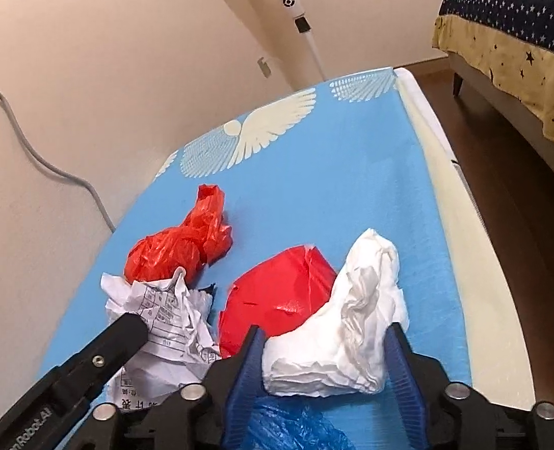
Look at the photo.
- Camera-to-point at <230, 11> range?
[A] 162 cm
[B] 103 cm
[C] 66 cm
[D] 254 cm
- [B] 103 cm
- So how far away from us is the point at <413, 38> in this picture?
[A] 33 cm
[B] 63 cm
[C] 120 cm
[D] 227 cm
- [C] 120 cm
- When you look at this photo, can you tell me which of the two, the point at <493, 418> or the point at <188, 367>, is positioned farther away from the camera that took it?
[A] the point at <188, 367>
[B] the point at <493, 418>
- [A] the point at <188, 367>
- camera to the point at <459, 340> distance pls
[A] 8 cm
[B] 15 cm
[C] 11 cm
- [C] 11 cm
- Is the point at <204, 351> less than 30 cm out from the lens?
[A] No
[B] Yes
- [B] Yes
- 30 cm — is the point at <131, 147> closer than that to the camera?
[A] No
[B] Yes
- [A] No
